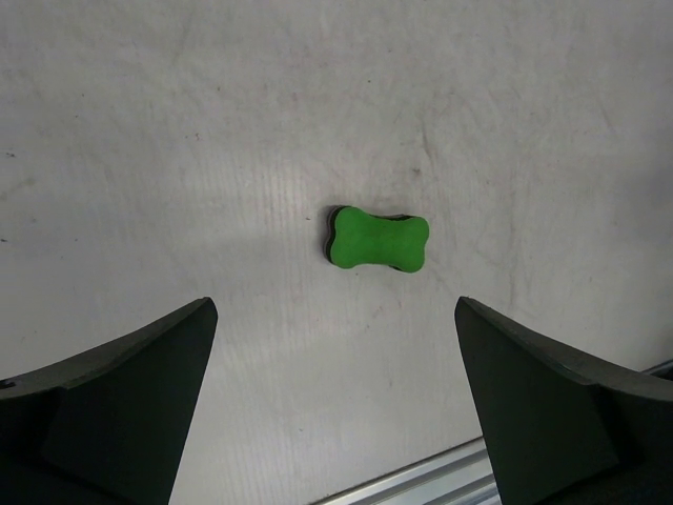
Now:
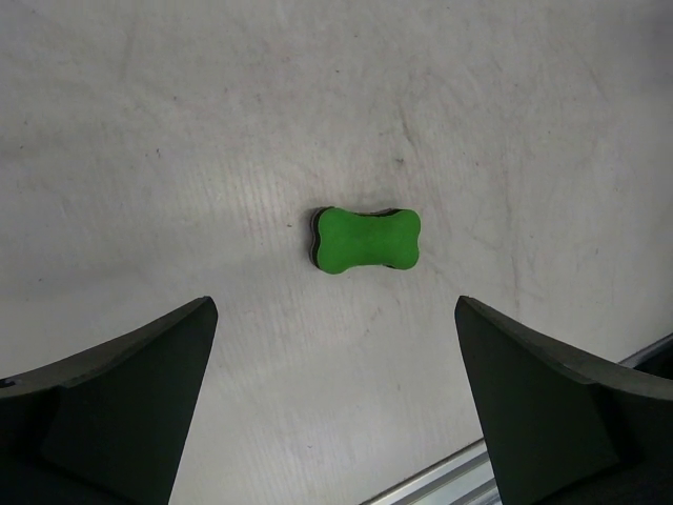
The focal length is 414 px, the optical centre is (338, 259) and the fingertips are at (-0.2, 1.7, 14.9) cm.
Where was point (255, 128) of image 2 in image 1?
[287, 125]
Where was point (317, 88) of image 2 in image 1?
[348, 94]
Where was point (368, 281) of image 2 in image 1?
[374, 280]
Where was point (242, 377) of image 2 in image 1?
[247, 355]
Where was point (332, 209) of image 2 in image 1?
[349, 208]
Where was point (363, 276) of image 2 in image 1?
[370, 274]
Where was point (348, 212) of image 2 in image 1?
[364, 212]
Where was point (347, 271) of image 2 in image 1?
[356, 268]
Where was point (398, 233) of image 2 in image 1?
[407, 237]
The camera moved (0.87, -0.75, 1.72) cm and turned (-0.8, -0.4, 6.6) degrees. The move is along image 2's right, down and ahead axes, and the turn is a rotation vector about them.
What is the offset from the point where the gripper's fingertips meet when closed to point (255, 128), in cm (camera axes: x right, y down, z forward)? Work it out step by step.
Same point in image 1: (287, 125)
Lens distortion: small
Without the rotation = (287, 125) rotated by (0.8, 0.4, -6.6) degrees = (274, 125)
Parallax in x = 274 - 255 = 19 px
Pixels from centre = 274 - 338 = -64 px
Depth = (focal length * move right - pixels from centre * move ahead) / parallax = (414 * 0.87 - (-64) * 1.72) / 19 = (360.18 - (-110.08)) / 19 = 470.26 / 19 = 24.8 cm
Right of the camera = (x - centre x) * depth / focal length = (255 - 338) * 24.8 / 414 = -5.0 cm
Down from the camera = (y - centre y) * depth / focal length = (128 - 259) * 24.8 / 414 = -7.8 cm
Offset = (right, down, depth) - fingertips = (-5.0, -7.8, 24.8) - (-0.2, 1.7, 14.9) = (-4.8, -9.5, 9.9) cm
Is that point where the fingertips would close? no
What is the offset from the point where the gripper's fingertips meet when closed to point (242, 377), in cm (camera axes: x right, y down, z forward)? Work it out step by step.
Same point in image 1: (247, 355)
Lens distortion: small
Without the rotation = (247, 355) rotated by (0.8, 0.4, -6.6) degrees = (262, 358)
Parallax in x = 262 - 242 = 20 px
Pixels from centre = 262 - 338 = -76 px
Depth = (focal length * move right - pixels from centre * move ahead) / parallax = (414 * 0.87 - (-76) * 1.72) / 20 = (360.18 - (-130.72)) / 20 = 490.9 / 20 = 24.5 cm
Right of the camera = (x - centre x) * depth / focal length = (242 - 338) * 24.5 / 414 = -5.7 cm
Down from the camera = (y - centre y) * depth / focal length = (377 - 259) * 24.5 / 414 = 7.0 cm
Offset = (right, down, depth) - fingertips = (-5.7, 7.0, 24.5) - (-0.2, 1.7, 14.9) = (-5.5, 5.3, 9.6) cm
Is that point where the fingertips would close? no
